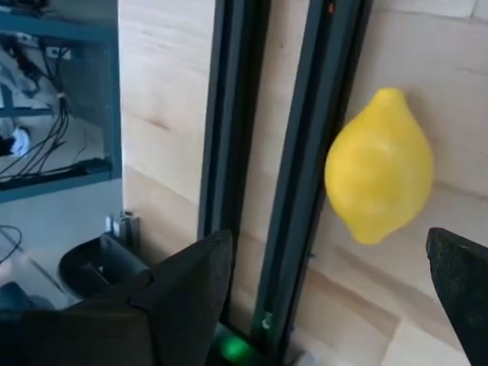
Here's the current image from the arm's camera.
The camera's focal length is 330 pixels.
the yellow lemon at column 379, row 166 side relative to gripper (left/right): right
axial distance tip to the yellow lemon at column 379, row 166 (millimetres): 29
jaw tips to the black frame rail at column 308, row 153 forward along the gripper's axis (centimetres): 6
